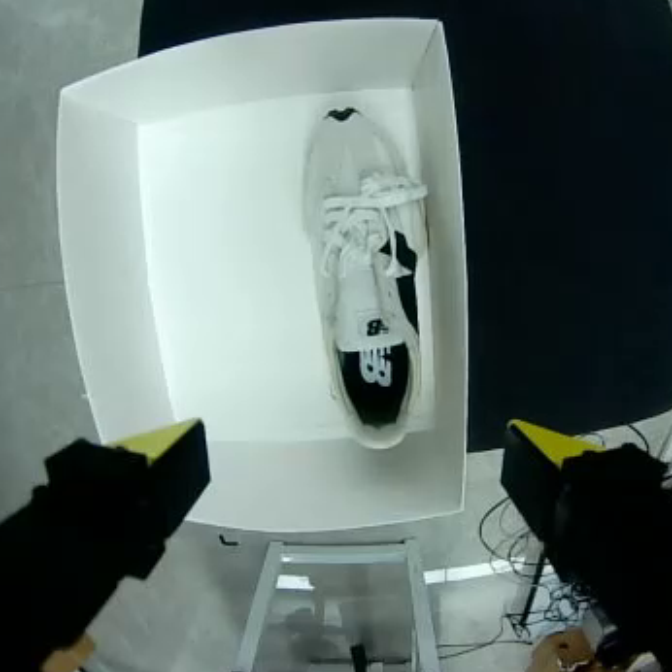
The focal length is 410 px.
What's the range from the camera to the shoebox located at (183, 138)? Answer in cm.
approx. 38.6 cm
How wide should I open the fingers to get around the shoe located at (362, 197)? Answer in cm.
approx. 8.2 cm
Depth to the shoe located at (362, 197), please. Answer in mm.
approx. 320 mm
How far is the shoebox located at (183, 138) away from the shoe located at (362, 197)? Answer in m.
approx. 0.213 m
